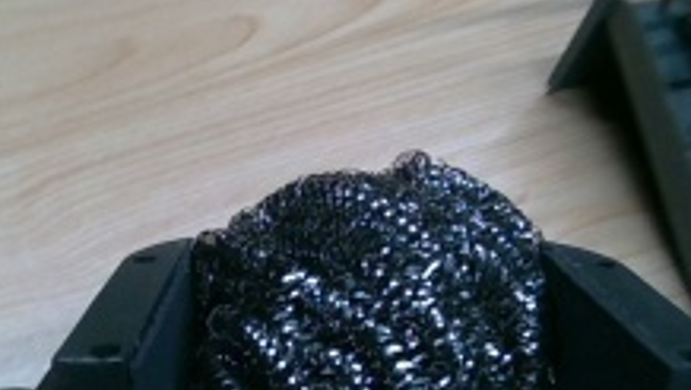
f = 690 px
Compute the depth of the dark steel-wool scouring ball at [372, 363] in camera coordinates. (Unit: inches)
3.0
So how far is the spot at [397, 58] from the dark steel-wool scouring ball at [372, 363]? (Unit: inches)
6.9
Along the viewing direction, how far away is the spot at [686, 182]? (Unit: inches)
7.7
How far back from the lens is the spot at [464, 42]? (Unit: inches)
9.8
